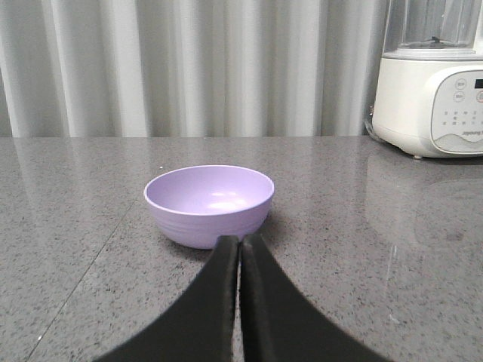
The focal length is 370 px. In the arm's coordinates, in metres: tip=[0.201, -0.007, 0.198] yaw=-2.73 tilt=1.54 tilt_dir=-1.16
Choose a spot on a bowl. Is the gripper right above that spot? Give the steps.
Bowl: at (200, 204)
Where the gripper would land: below the image
Error right in the image ~ -0.045 m
Error up in the image ~ 0.284 m
Image right, in the arm's axes = (cos(yaw), sin(yaw)) = (cos(-2.73), sin(-2.73)) = (-0.916, -0.400)
Image up, in the arm's axes = (-sin(yaw), cos(yaw)) = (0.400, -0.916)
Move = error right * image right + error up * image up = -0.045 * (-0.916, -0.400) + 0.284 * (0.400, -0.916) = (0.155, -0.242) m
New position = tip + move = (0.201, -0.007) + (0.155, -0.242) = (0.356, -0.249) m
Distance to move = sqrt(0.155**2 + (-0.242)**2) = 0.287 m
Lined up (within 0.02 m)? 0.287 >= 0.02, so no
